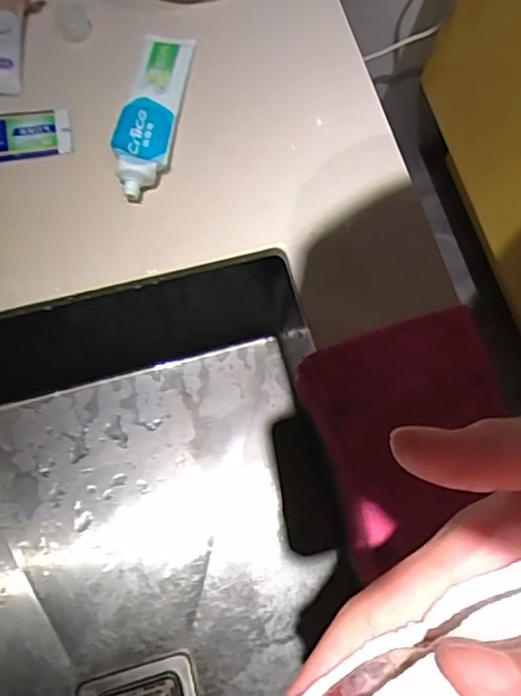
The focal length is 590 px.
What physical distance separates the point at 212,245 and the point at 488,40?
86.5 cm

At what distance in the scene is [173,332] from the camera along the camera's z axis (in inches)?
24.12

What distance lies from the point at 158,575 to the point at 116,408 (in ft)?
0.594

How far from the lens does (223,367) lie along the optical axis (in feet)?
2.213

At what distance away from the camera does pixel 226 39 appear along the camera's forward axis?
597 millimetres

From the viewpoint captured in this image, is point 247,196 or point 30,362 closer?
point 247,196

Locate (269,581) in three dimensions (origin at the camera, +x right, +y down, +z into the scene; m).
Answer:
(0.010, 0.237, 0.609)

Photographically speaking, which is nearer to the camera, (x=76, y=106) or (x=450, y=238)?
(x=76, y=106)

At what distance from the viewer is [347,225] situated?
0.472 metres

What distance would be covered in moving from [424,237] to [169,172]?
0.214 metres

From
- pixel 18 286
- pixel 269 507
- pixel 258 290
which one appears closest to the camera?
pixel 18 286

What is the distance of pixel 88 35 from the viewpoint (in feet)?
1.762

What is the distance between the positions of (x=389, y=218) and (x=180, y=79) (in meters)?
0.210

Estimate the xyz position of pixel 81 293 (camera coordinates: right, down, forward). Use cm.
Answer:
(-13.7, -4.2, 45.6)

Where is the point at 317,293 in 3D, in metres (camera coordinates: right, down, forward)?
(0.044, -0.042, 0.461)

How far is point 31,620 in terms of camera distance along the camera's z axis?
601 mm

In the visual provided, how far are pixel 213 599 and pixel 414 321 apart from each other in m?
0.357

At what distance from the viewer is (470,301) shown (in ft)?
4.523

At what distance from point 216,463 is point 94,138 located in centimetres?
34.8

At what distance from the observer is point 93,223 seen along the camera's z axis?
0.474 m

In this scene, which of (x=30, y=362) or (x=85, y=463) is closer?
(x=30, y=362)

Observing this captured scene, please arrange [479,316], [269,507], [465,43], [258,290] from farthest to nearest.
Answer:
[479,316], [465,43], [269,507], [258,290]

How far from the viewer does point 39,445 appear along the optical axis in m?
0.650
